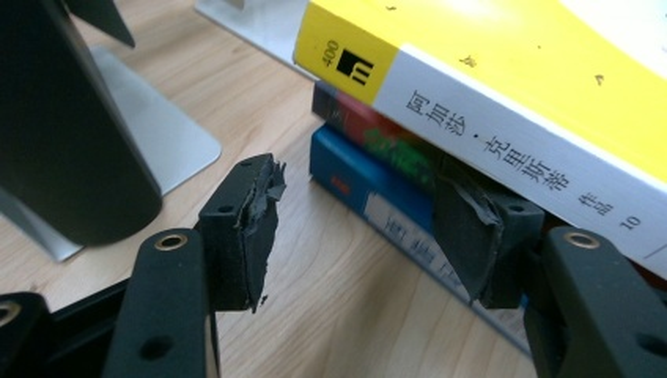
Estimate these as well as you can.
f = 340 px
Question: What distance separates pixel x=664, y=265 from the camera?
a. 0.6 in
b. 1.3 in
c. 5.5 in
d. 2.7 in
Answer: d.

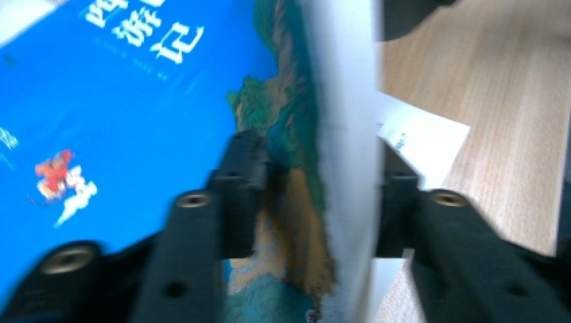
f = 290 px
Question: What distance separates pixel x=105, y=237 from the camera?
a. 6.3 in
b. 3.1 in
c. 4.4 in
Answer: c.

